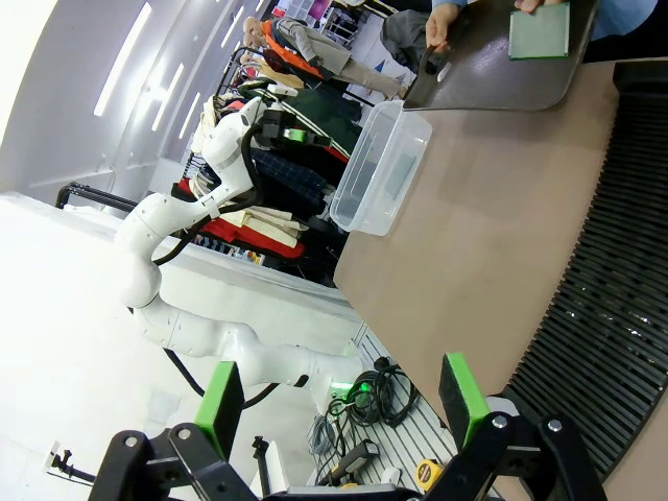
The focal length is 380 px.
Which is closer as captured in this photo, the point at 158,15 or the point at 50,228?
the point at 50,228

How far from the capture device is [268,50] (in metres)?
3.162

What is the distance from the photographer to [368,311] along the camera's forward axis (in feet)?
2.778

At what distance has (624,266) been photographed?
30.9cm

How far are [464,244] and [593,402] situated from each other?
356 millimetres

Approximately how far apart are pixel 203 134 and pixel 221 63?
229.67 inches

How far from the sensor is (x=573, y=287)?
1.203 ft

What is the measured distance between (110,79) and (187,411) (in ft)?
9.044

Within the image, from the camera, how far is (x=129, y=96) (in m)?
3.309

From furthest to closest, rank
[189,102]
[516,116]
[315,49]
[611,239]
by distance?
[189,102] > [315,49] > [516,116] > [611,239]

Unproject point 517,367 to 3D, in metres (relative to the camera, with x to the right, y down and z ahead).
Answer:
(0.219, 0.132, 0.405)

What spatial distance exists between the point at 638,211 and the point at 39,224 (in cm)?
232.0

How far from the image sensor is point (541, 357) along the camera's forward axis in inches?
14.88

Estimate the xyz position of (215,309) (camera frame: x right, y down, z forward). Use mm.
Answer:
(-642, 277, 1948)

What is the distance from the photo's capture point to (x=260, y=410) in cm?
181.7

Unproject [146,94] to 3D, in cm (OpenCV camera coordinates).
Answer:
(-224.6, -195.0, 381.9)

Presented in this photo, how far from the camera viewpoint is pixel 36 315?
166.7 cm

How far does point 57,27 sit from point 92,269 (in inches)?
59.91

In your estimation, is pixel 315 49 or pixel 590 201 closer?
pixel 590 201

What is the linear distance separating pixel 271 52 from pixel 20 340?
3.150 metres

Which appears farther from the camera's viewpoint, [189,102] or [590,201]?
[189,102]

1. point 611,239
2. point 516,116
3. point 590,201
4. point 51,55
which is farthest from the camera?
point 51,55

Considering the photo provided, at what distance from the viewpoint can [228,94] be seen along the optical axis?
6.362 feet
